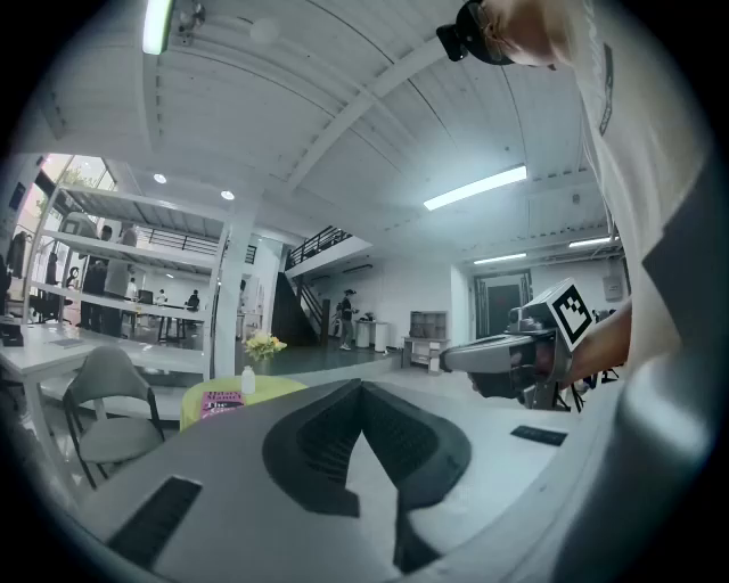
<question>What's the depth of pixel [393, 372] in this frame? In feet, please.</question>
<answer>11.0 ft.</answer>
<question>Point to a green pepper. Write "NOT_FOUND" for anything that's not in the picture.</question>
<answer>NOT_FOUND</answer>
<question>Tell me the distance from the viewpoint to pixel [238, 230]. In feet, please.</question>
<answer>5.4 ft.</answer>
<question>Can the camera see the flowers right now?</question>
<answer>Yes.</answer>
